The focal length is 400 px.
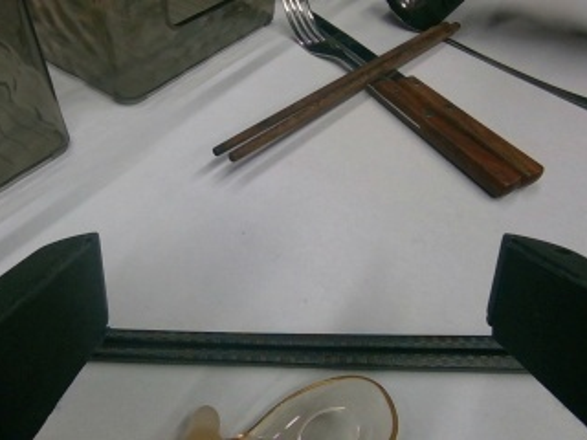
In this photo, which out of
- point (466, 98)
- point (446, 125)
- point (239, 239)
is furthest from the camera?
point (466, 98)

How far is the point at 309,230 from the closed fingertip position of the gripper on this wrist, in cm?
6.4

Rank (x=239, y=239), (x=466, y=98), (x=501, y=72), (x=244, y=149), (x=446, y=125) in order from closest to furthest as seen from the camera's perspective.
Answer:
(x=239, y=239)
(x=244, y=149)
(x=446, y=125)
(x=466, y=98)
(x=501, y=72)

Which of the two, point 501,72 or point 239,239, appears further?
point 501,72

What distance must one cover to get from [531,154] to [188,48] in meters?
0.21

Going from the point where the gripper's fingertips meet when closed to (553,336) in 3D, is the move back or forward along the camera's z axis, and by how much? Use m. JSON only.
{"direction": "back", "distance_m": 0.037}

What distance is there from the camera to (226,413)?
12.4 centimetres

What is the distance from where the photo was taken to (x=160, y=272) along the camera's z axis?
15.2cm

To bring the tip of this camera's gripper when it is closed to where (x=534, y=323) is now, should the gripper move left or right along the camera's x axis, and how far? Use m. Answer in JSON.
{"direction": "right", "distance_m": 0.045}

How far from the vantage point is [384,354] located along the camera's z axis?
0.14 m

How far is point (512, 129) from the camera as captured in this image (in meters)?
0.25

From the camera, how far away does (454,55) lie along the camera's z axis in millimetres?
306

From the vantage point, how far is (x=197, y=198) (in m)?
0.18

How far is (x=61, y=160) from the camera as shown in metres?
0.18

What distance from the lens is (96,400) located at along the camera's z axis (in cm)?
11.9

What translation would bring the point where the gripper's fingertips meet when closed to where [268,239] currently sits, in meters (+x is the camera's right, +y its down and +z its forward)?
(-0.012, 0.002, 0.057)

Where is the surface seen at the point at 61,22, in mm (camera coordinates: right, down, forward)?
(-118, -101, 191)

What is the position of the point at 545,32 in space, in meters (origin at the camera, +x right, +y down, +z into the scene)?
(0.215, -0.161, 0.358)

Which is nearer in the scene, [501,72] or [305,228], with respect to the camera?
[305,228]

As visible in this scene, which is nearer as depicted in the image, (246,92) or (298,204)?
(298,204)

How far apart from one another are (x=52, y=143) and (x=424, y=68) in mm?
242

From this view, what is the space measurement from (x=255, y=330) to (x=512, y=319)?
0.279 ft

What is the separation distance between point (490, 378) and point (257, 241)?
0.327 ft

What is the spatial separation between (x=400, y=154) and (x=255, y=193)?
86mm

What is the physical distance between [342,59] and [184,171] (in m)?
0.14

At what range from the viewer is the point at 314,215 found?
18.3 centimetres

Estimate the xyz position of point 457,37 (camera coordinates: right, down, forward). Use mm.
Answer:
(129, -145, 326)
